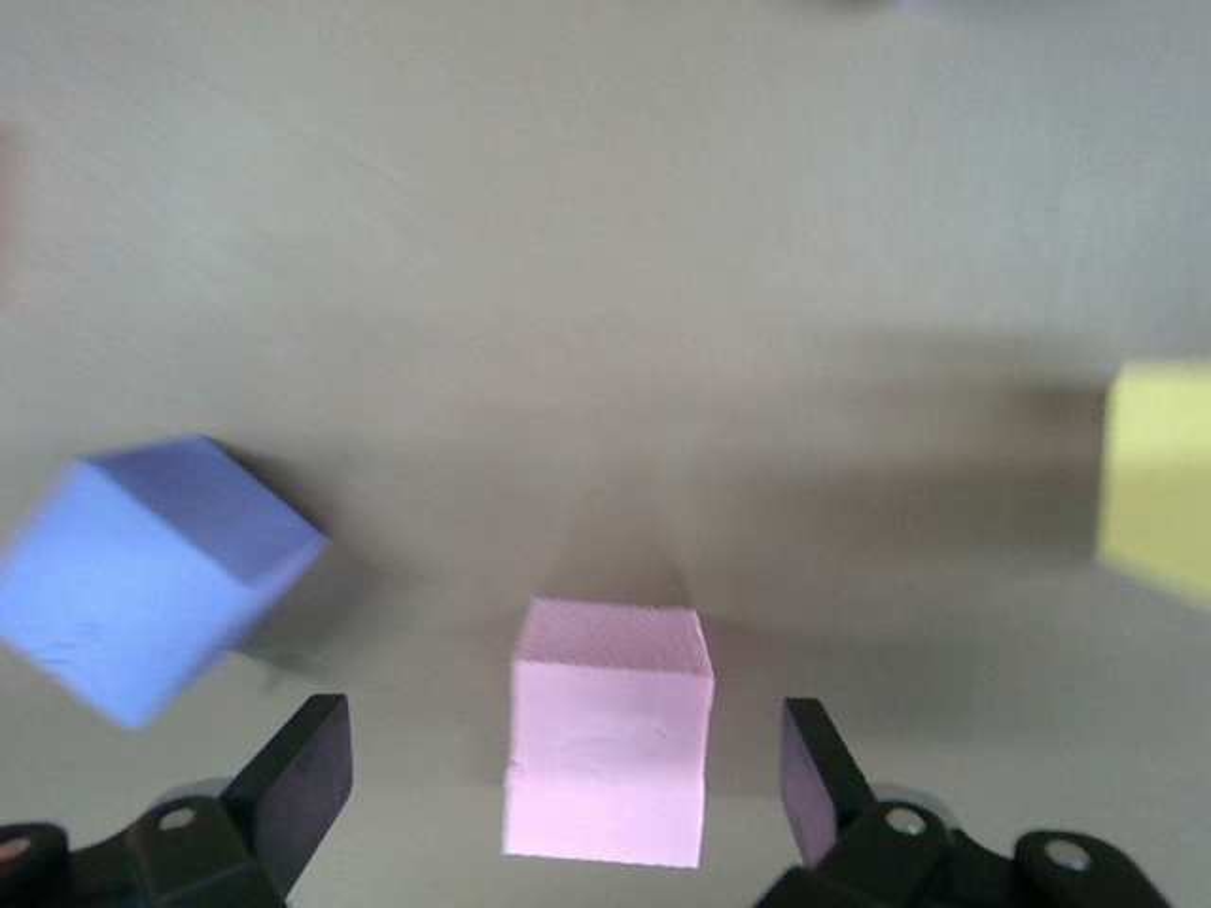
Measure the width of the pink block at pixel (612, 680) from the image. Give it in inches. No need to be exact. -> 2 inches
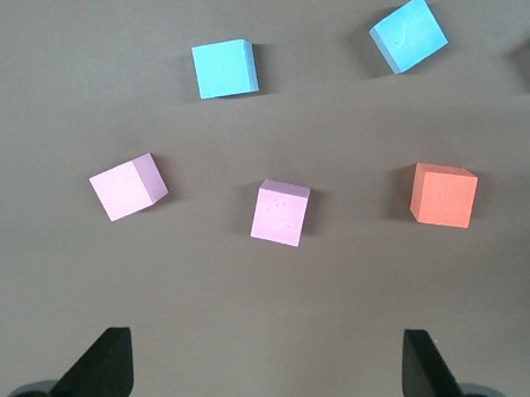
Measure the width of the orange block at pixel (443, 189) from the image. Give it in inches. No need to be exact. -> 3 inches
